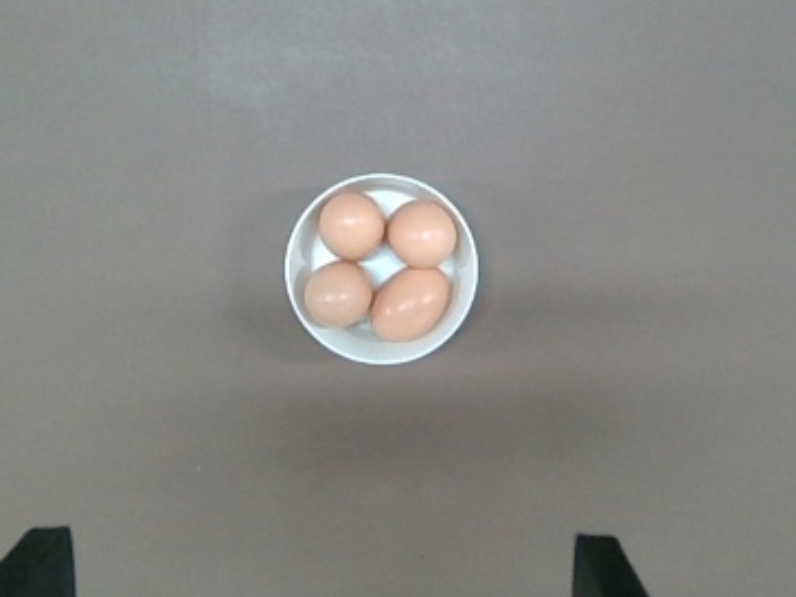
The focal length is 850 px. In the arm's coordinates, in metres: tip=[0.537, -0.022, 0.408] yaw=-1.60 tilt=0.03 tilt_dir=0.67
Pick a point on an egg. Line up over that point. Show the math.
Egg: at (408, 306)
Spot straight below the gripper: (374, 280)
Gap right in the picture ≈ 0.021 m
Gap up in the picture ≈ -0.013 m
Picture right, in the arm's axes = (cos(yaw), sin(yaw)) = (cos(-1.60), sin(-1.60)) = (-0.029, -1.000)
Picture up, in the arm's axes = (-sin(yaw), cos(yaw)) = (1.000, -0.029)
Move = gap right × picture right + gap up × picture up = 0.021 × (-0.029, -1.000) + (-0.013) × (1.000, -0.029) = (-0.014, -0.021) m
New position = tip + move = (0.537, -0.022) + (-0.014, -0.021) = (0.523, -0.043) m
Length of the move = √((-0.014)² + (-0.021)²) = 0.025 m
Lined up to begin with (within 0.02 m)? 0.025 ≥ 0.02, so no
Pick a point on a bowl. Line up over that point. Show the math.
Bowl: at (389, 189)
Spot straight below the gripper: (374, 280)
Gap right in the picture ≈ 0.010 m
Gap up in the picture ≈ 0.056 m
Picture right, in the arm's axes = (cos(yaw), sin(yaw)) = (cos(-1.60), sin(-1.60)) = (-0.029, -1.000)
Picture up, in the arm's axes = (-sin(yaw), cos(yaw)) = (1.000, -0.029)
Move = gap right × picture right + gap up × picture up = 0.010 × (-0.029, -1.000) + 0.056 × (1.000, -0.029) = (0.056, -0.012) m
New position = tip + move = (0.537, -0.022) + (0.056, -0.012) = (0.593, -0.034) m
Length of the move = √(0.056² + (-0.012)²) = 0.057 m
Lined up to begin with (within 0.02 m)? 0.057 ≥ 0.02, so no
